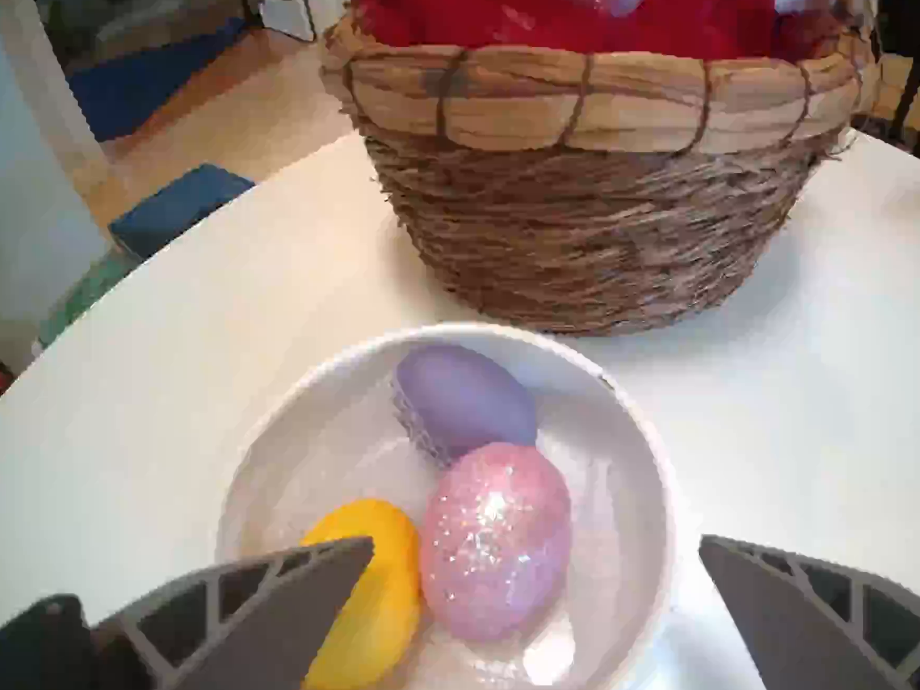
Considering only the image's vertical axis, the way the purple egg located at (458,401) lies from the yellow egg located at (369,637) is up.
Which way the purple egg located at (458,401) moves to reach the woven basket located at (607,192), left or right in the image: right.
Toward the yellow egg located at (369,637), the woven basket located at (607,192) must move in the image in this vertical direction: down.
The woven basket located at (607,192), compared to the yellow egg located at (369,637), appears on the right side in the image.
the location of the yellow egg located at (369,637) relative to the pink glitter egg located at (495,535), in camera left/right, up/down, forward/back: 3.2 cm to the left, 2.5 cm down and 0.7 cm back
